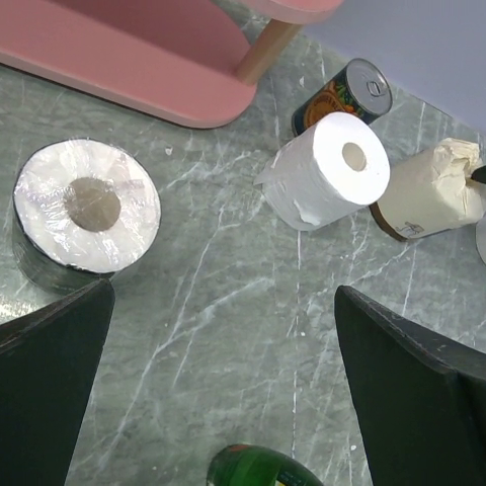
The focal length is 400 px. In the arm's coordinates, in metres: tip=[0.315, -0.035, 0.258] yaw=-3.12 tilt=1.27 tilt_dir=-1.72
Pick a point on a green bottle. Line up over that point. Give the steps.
Green bottle: pixel (240, 465)
Where the gripper would land: (99, 345)
Offset right in the picture ≈ 0.118 m
Offset up in the picture ≈ -0.096 m
Picture right, in the arm's axes = (cos(yaw), sin(yaw)) = (cos(-3.12), sin(-3.12)) = (-1.000, -0.022)
Picture up, in the arm's axes = (-sin(yaw), cos(yaw)) = (0.022, -1.000)
Move = offset right × picture right + offset up × picture up = 0.118 × (-1.000, -0.022) + (-0.096) × (0.022, -1.000) = (-0.120, 0.093) m
Target = tip + move = (0.315, -0.035) + (-0.120, 0.093) = (0.195, 0.058) m
Distance to move = √((-0.120)² + 0.093²) = 0.152 m
Lined up before moving (within 0.02 m)? 0.152 ≥ 0.02, so no
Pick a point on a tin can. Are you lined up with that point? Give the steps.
Tin can: pixel (358, 91)
Where the gripper would land: (99, 345)
Offset right in the picture ≈ 0.230 m
Offset up in the picture ≈ 0.287 m
Picture right, in the arm's axes = (cos(yaw), sin(yaw)) = (cos(-3.12), sin(-3.12)) = (-1.000, -0.022)
Picture up, in the arm's axes = (-sin(yaw), cos(yaw)) = (0.022, -1.000)
Move = offset right × picture right + offset up × picture up = 0.230 × (-1.000, -0.022) + 0.287 × (0.022, -1.000) = (-0.224, -0.292) m
Target = tip + move = (0.315, -0.035) + (-0.224, -0.292) = (0.091, -0.327) m
Distance to move = √((-0.224)² + (-0.292)²) = 0.368 m
Lined up (within 0.02 m)? 0.368 ≥ 0.02, so no
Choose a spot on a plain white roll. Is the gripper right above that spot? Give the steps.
Plain white roll: pixel (330, 172)
Where the gripper would land: (99, 345)
Offset right in the picture ≈ 0.189 m
Offset up in the picture ≈ 0.175 m
Picture right, in the arm's axes = (cos(yaw), sin(yaw)) = (cos(-3.12), sin(-3.12)) = (-1.000, -0.022)
Picture up, in the arm's axes = (-sin(yaw), cos(yaw)) = (0.022, -1.000)
Move = offset right × picture right + offset up × picture up = 0.189 × (-1.000, -0.022) + 0.175 × (0.022, -1.000) = (-0.185, -0.179) m
Target = tip + move = (0.315, -0.035) + (-0.185, -0.179) = (0.130, -0.214) m
Distance to move = √((-0.185)² + (-0.179)²) = 0.257 m
Lined up (within 0.02 m)? 0.257 ≥ 0.02, so no
